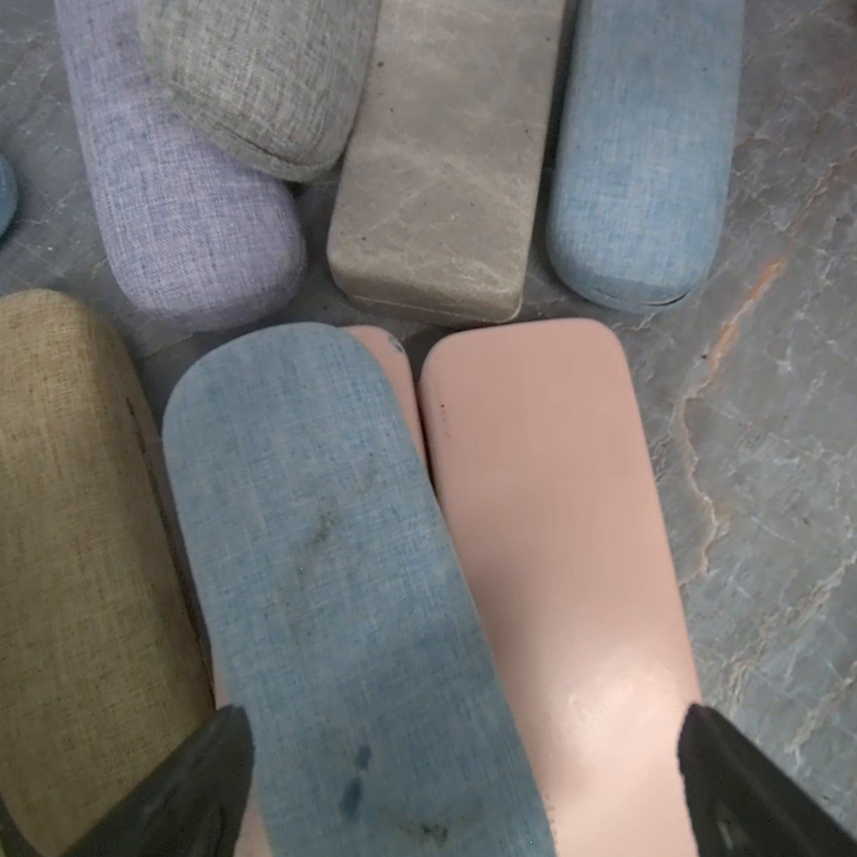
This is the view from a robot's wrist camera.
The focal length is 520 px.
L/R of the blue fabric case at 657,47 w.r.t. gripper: Right.
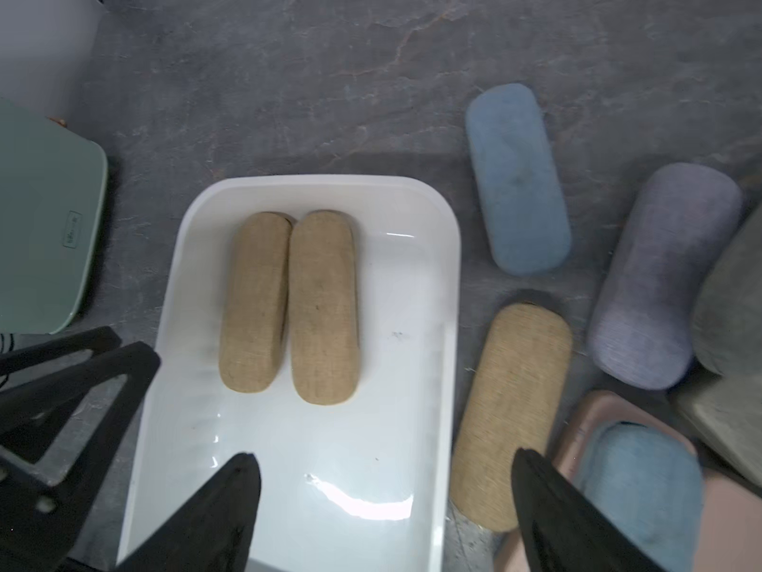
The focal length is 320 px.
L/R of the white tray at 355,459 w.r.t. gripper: Left.
